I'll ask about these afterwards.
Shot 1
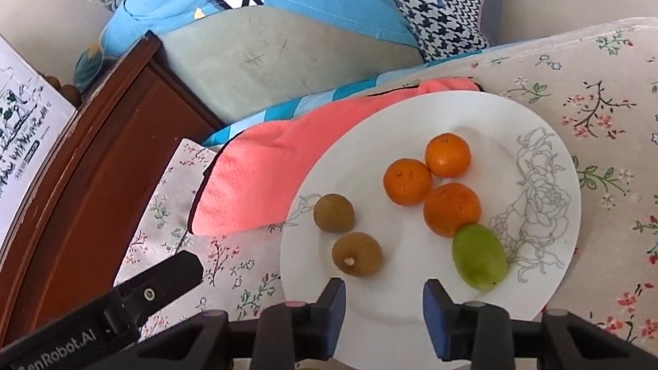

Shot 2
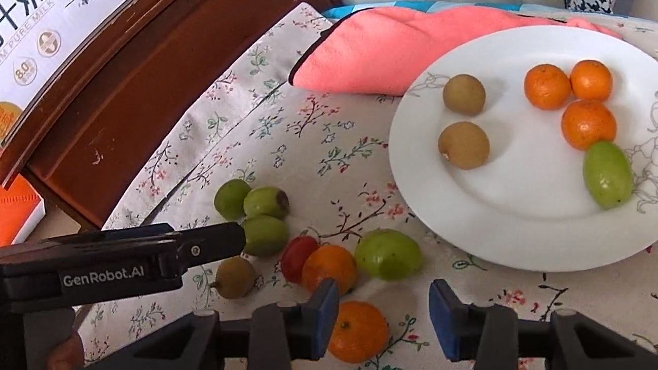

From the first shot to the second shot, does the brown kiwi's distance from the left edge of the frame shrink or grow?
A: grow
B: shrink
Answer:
A
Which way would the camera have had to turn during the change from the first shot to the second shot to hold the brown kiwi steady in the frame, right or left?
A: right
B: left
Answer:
A
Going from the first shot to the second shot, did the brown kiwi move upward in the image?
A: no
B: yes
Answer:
B
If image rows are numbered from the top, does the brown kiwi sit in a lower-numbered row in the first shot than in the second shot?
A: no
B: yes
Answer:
A
